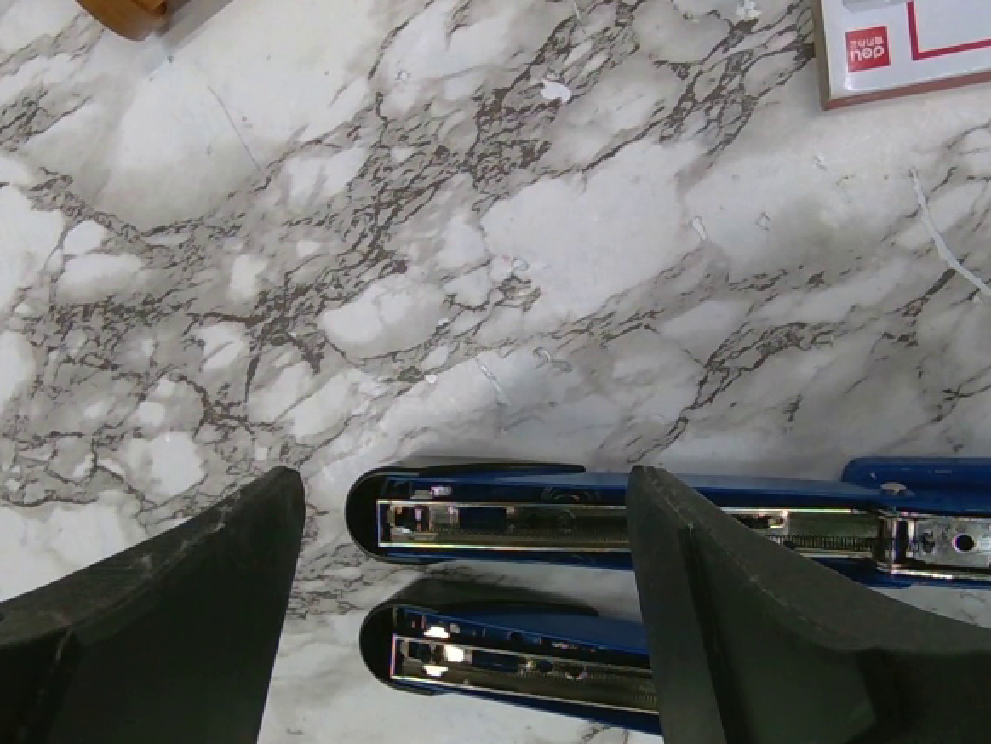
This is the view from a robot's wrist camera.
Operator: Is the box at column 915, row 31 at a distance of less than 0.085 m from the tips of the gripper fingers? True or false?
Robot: False
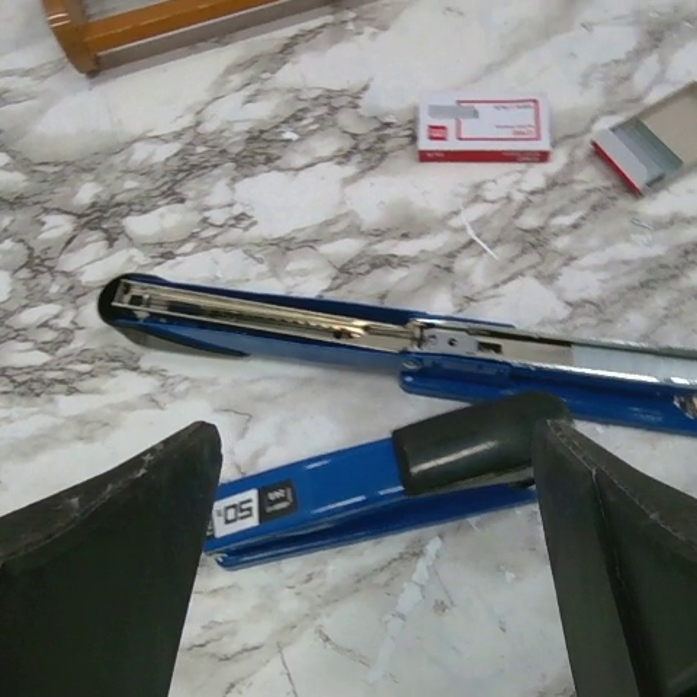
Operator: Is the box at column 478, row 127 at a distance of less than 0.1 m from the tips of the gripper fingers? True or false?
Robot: False
